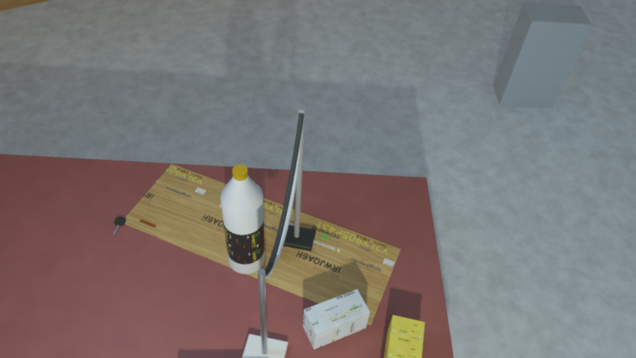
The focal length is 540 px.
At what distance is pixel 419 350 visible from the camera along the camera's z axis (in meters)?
1.095

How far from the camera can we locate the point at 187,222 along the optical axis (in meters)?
1.364

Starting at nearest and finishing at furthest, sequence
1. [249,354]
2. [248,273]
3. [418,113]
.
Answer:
1. [249,354]
2. [248,273]
3. [418,113]

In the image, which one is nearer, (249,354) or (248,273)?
(249,354)

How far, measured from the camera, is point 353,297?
1160 mm

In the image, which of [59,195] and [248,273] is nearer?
[248,273]

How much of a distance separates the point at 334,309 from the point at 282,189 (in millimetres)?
426

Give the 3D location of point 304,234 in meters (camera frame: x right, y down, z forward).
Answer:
(-0.033, 0.137, 1.342)

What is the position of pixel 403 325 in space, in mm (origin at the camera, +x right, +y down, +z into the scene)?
(179, 307, 1130)

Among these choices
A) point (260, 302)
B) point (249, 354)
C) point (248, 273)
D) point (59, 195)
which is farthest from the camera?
point (59, 195)

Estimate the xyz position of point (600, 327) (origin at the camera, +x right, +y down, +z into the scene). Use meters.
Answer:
(1.001, 0.526, 1.911)

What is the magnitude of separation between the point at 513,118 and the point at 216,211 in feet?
5.900

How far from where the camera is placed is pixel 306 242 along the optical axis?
1.325m

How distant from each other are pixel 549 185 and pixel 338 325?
5.259 feet

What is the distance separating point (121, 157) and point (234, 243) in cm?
134.8

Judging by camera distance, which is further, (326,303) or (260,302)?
(326,303)

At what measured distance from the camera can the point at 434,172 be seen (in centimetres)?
238.0

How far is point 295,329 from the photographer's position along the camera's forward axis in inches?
46.79

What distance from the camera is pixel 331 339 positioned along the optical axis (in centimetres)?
115.8

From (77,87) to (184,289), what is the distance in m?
1.780

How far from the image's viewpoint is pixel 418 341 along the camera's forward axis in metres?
1.108

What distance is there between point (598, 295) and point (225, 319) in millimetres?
1489

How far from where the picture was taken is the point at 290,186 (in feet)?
3.465
